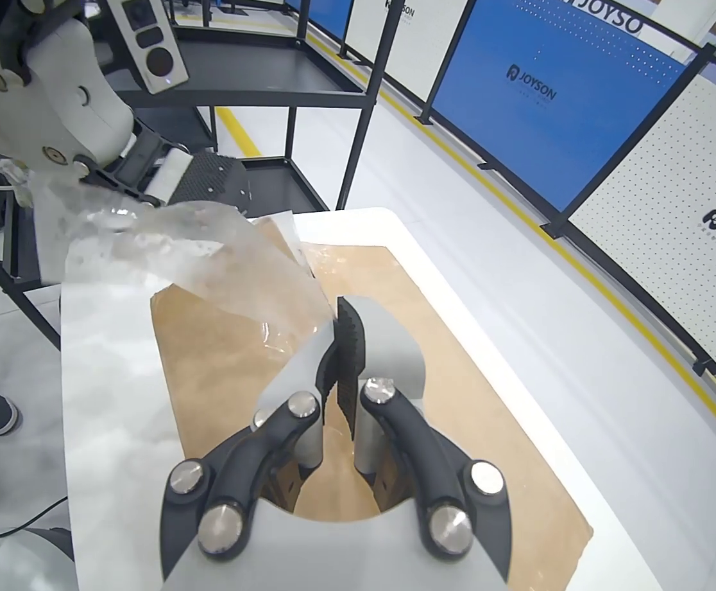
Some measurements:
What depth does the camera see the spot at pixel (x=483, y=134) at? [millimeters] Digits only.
2251
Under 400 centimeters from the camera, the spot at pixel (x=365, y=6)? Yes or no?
Yes.
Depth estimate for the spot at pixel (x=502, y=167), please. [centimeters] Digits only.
223.7
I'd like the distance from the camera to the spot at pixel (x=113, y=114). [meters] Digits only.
0.147
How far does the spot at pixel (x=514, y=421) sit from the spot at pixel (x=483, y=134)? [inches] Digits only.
97.6
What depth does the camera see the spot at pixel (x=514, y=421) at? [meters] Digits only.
0.258
